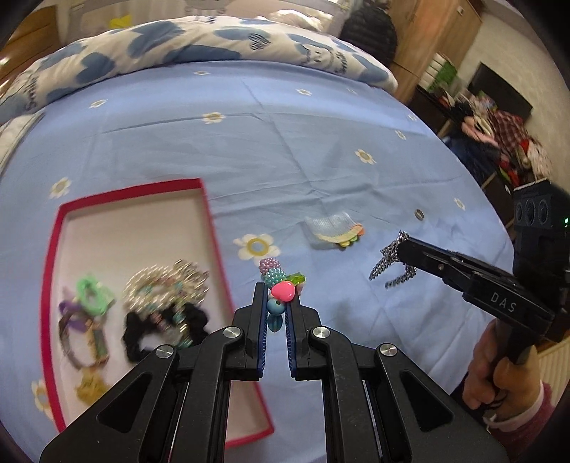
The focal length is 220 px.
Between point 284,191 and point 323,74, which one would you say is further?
point 323,74

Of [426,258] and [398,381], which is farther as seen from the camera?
[426,258]

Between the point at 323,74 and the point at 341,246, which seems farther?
the point at 323,74

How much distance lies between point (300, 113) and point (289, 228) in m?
0.341

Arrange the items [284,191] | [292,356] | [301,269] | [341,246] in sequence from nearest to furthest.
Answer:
1. [292,356]
2. [301,269]
3. [341,246]
4. [284,191]

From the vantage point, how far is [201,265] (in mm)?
223

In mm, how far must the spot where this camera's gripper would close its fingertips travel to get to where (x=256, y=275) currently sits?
104

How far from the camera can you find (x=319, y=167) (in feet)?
1.196

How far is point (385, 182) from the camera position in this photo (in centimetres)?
39.9

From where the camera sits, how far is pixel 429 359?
199mm

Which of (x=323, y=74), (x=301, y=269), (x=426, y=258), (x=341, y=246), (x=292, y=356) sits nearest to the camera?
(x=292, y=356)

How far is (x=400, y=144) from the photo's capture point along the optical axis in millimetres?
541

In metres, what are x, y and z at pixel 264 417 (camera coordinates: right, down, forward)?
(-0.010, 0.164, 0.147)

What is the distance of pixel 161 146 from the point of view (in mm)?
310

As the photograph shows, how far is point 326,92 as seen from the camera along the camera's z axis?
2.026ft

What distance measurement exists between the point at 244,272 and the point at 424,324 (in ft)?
0.816

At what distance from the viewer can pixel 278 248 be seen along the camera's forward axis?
257 mm

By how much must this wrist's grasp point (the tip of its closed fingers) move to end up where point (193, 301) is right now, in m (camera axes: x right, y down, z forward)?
(-0.075, 0.028, 0.058)

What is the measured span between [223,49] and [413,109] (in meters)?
1.911

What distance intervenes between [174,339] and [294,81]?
0.766m

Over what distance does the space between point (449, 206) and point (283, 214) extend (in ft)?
1.508

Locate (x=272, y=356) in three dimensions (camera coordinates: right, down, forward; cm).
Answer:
(-0.3, 11.5, 18.5)

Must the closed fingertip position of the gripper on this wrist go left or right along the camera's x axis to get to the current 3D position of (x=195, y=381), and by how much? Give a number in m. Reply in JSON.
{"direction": "left", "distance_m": 0.024}

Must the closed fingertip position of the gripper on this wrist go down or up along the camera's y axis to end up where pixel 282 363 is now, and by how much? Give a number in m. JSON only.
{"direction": "down", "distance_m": 0.086}

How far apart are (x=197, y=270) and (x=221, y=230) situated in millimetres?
58

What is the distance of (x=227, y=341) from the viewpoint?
73 mm

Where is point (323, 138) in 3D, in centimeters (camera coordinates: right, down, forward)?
(10.2, -20.4, 42.6)
